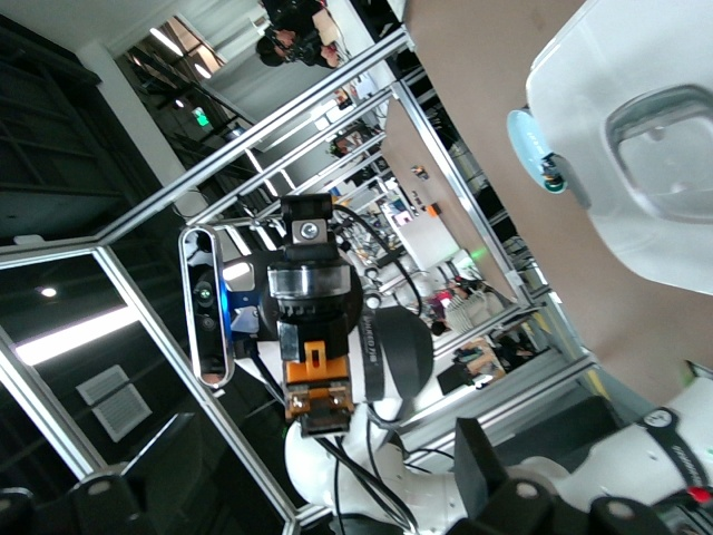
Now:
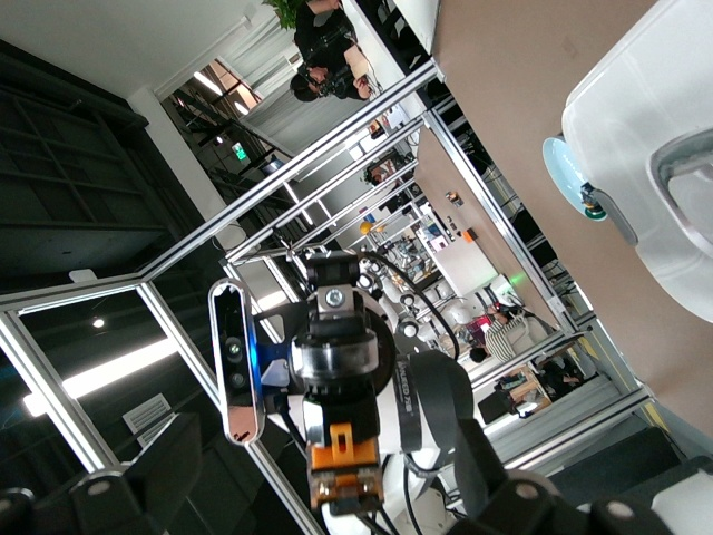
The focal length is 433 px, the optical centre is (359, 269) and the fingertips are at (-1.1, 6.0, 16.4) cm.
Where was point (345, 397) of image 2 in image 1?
[318, 317]
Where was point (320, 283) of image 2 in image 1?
[294, 218]
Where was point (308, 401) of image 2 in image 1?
[283, 322]
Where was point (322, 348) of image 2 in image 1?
[298, 270]
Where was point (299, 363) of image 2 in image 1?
[274, 287]
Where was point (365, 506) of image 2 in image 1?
[336, 418]
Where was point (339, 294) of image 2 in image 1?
[313, 227]
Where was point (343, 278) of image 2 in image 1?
[317, 213]
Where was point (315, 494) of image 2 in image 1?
[289, 407]
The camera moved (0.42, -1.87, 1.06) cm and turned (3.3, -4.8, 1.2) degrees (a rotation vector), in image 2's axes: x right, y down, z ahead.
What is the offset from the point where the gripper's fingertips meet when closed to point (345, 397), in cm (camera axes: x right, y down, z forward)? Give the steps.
Match in image 1: (318, 317)
Lens distortion: small
Corrected for the turn = (318, 317) rotated by (-3.3, 4.8, -1.2) degrees = (355, 343)
Shift in y = 343 − 397 = -54 px
Pixels from centre = 343 − 269 = 74 px
Depth = (focal length × move down − pixels from centre × move ahead) ÷ shift = (433 × (-1.87) − 74 × 1.06) ÷ (-54) = (-809.71 − 78.44) ÷ (-54) = -888.15 ÷ (-54) = 16.4 cm
Right of the camera = (x − centre x) × depth ÷ focal length = (345 − 359) × 16.4 ÷ 433 = -0.5 cm
Down from the camera = (y − centre y) × depth ÷ focal length = (397 − 269) × 16.4 ÷ 433 = 4.8 cm
Offset = (right, down, depth) − fingertips = (-0.5, 4.8, 16.4) − (-1.1, 6.0, 16.4) = (0.6, -1.2, 0.0) cm
Between the fingers? maybe
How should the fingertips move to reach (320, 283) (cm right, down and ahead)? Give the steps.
Match in image 1: (294, 218)
Lens distortion: small
Corrected for the turn = (294, 218) rotated by (-3.3, 4.8, -1.2) degrees = (330, 244)
Shift in y = 244 − 283 = -39 px
Pixels from centre = 244 − 269 = -25 px
Depth = (focal length × move down − pixels from centre × move ahead) ÷ shift = (433 × (-1.87) − (-25) × 1.06) ÷ (-39) = (-809.71 − (-26.5)) ÷ (-39) = -783.21 ÷ (-39) = 20.1 cm
Right of the camera = (x − centre x) × depth ÷ focal length = (320 − 359) × 20.1 ÷ 433 = -1.8 cm
Down from the camera = (y − centre y) × depth ÷ focal length = (283 − 269) × 20.1 ÷ 433 = 0.6 cm
Offset = (right, down, depth) − fingertips = (-1.8, 0.6, 20.1) − (-1.1, 6.0, 16.4) = (-0.7, -5.4, 3.7) cm
Between the fingers? no
